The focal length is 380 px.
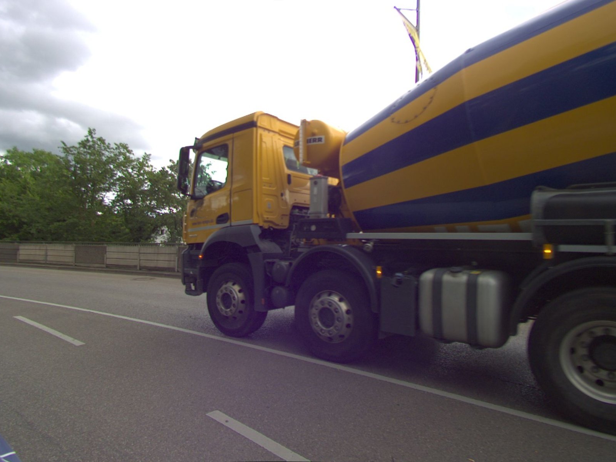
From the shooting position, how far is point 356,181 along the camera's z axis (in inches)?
223

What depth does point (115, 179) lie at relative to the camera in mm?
27485

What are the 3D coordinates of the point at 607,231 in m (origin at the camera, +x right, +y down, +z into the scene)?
(2.30, 0.00, 3.13)

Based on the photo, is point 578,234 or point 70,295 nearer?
point 578,234

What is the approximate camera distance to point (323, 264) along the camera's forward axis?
457cm

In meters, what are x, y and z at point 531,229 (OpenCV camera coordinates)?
(1.92, -0.02, 3.46)

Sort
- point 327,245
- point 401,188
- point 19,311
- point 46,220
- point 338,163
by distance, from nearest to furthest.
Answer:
point 401,188 → point 327,245 → point 338,163 → point 19,311 → point 46,220

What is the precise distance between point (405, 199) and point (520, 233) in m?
1.38

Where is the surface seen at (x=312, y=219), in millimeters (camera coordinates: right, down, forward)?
(54, -139, 4828)

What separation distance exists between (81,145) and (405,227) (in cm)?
2830

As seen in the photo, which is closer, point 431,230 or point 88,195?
point 431,230

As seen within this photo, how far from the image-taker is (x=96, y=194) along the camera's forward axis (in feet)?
84.7

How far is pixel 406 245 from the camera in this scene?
4.53m

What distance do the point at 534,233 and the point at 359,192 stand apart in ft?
8.64

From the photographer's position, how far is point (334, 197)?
517 centimetres

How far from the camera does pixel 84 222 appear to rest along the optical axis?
2408cm

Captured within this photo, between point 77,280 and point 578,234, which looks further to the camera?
point 77,280

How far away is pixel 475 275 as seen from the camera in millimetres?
3527

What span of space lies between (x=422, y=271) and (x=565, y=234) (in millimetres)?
1483

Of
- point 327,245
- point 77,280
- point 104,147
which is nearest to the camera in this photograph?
point 327,245

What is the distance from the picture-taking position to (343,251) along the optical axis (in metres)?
5.26

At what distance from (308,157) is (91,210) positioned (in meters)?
27.0

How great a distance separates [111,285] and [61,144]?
19883mm
